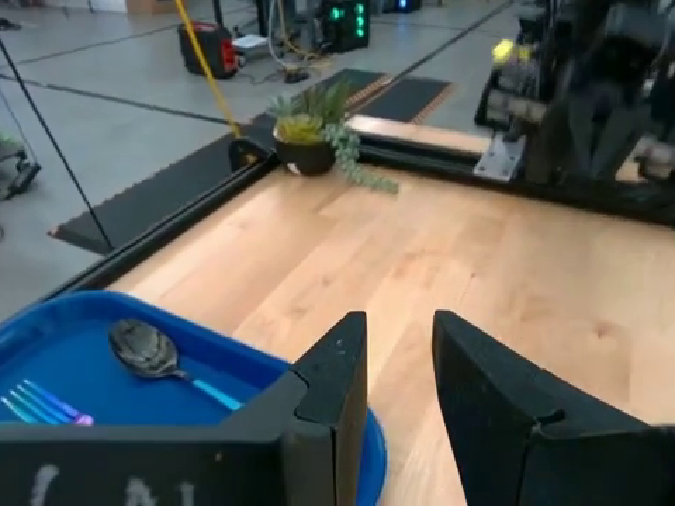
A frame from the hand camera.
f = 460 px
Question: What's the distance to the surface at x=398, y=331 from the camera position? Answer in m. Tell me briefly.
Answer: Looks like 0.415 m.

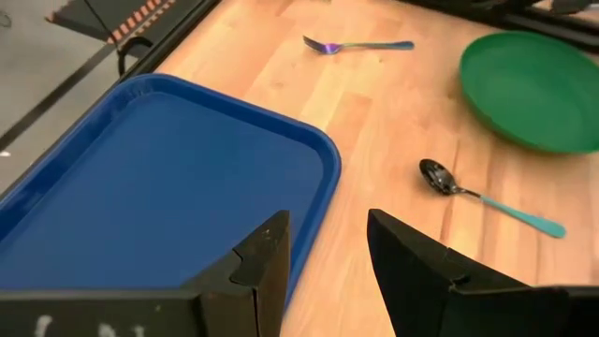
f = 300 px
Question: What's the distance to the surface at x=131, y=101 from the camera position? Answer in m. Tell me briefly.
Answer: Looks like 0.459 m.

